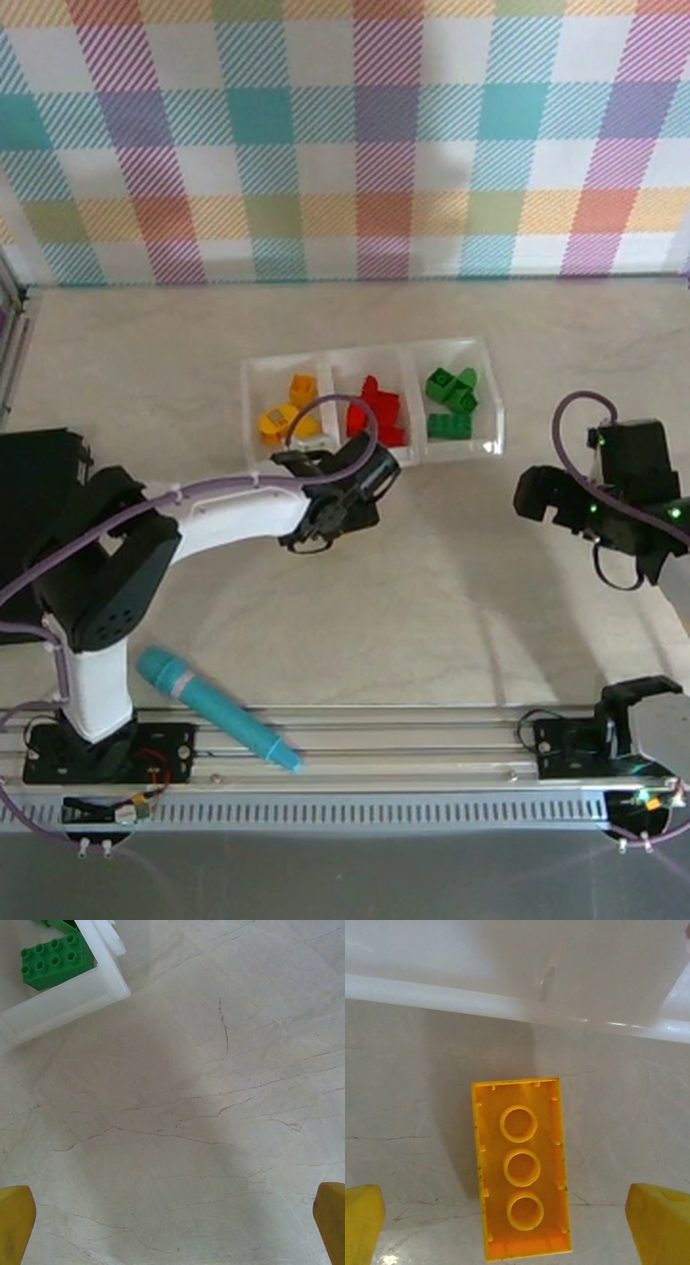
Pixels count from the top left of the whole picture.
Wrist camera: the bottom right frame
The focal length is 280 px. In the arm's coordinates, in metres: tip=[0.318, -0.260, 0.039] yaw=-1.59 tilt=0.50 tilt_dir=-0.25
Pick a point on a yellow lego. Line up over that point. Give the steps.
Yellow lego: pixel (522, 1168)
Going straight down, the gripper lands at: (500, 1191)
Offset right in the image ≈ 0.008 m
Offset up in the image ≈ 0.008 m
Image right, in the arm's axes = (cos(yaw), sin(yaw)) = (cos(-1.59), sin(-1.59)) = (-0.019, -1.000)
Image up, in the arm's axes = (-sin(yaw), cos(yaw)) = (1.000, -0.019)
Move = offset right · image right + offset up · image up = 0.008 · (-0.019, -1.000) + 0.008 · (1.000, -0.019) = (0.008, -0.008) m
New position = tip + move = (0.318, -0.260) + (0.008, -0.008) = (0.326, -0.268) m
Distance to move = √(0.008² + (-0.008)²) = 0.011 m
Lined up before the move (within 0.02 m)? 0.011 < 0.02, so yes
